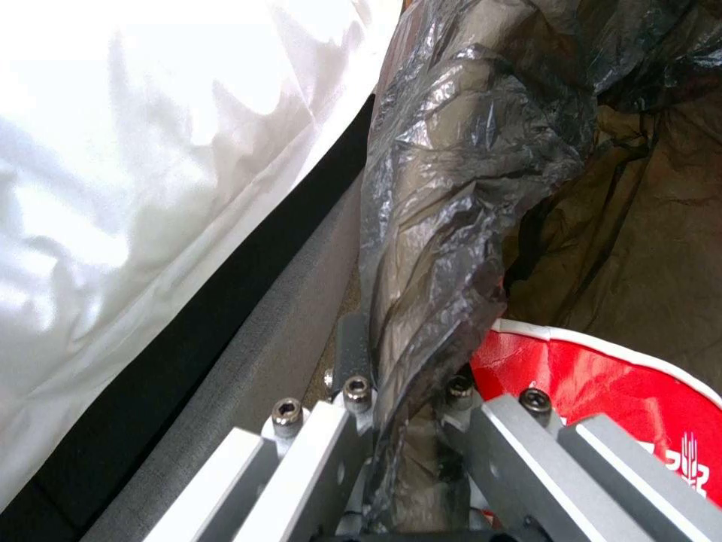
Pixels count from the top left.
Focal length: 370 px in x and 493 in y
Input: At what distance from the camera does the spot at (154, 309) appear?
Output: 278 mm
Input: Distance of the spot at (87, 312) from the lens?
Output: 224 mm
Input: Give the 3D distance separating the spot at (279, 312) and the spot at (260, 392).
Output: 81 mm
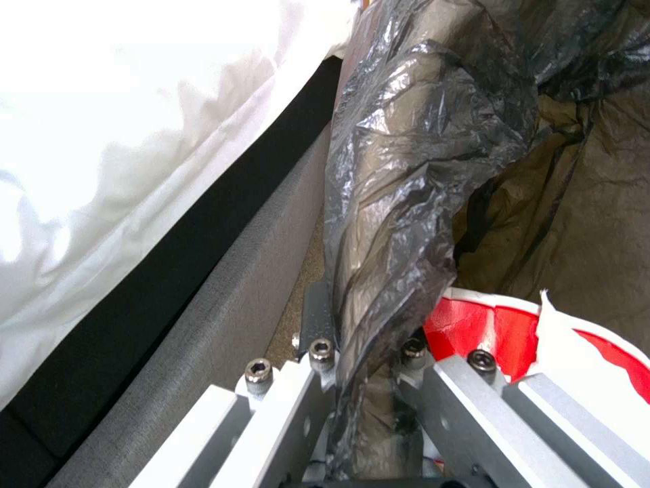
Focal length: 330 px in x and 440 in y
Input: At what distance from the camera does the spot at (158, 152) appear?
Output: 256 mm
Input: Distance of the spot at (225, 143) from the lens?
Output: 332 mm
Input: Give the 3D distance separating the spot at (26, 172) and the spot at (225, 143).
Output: 168 mm
